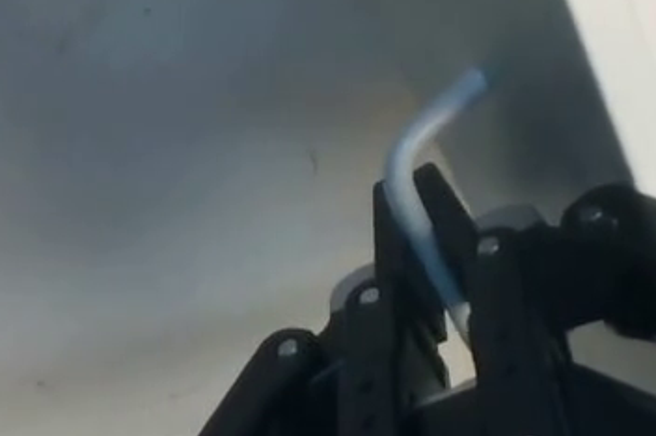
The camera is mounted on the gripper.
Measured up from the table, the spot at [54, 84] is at 0 cm.
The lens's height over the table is 48 cm.
